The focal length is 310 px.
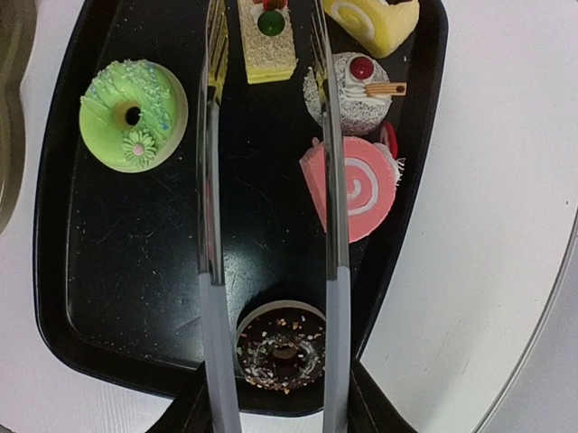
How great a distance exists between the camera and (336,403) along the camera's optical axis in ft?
0.23

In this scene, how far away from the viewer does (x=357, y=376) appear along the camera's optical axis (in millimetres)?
73

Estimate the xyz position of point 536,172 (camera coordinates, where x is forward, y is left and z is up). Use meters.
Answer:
(0.221, -0.238, 0.042)

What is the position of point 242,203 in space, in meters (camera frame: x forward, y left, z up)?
(0.198, 0.026, 0.009)

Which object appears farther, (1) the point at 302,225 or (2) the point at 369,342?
(2) the point at 369,342

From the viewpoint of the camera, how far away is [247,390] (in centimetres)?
21.6

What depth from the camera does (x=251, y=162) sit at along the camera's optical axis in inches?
7.65

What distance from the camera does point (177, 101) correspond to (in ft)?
0.53

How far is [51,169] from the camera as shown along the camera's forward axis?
16.1 cm

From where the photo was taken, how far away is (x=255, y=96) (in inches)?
7.37

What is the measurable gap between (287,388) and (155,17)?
271mm

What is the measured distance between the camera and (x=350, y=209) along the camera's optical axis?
0.560 feet

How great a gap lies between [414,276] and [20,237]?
1.024ft

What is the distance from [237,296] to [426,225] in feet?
0.48

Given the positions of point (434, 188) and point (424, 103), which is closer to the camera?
point (424, 103)

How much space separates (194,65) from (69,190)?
0.400ft

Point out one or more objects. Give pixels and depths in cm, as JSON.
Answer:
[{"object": "black tray", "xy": [54, 271], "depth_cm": 18.1}, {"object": "yellow slice", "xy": [265, 41], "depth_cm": 15.0}, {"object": "yellow roll", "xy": [375, 18], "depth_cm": 14.9}, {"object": "chocolate doughnut", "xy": [283, 350], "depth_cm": 19.0}, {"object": "cherry", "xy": [361, 67], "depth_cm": 15.4}, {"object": "green doughnut", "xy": [133, 113], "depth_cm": 17.2}]

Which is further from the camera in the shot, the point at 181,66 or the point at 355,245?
the point at 355,245
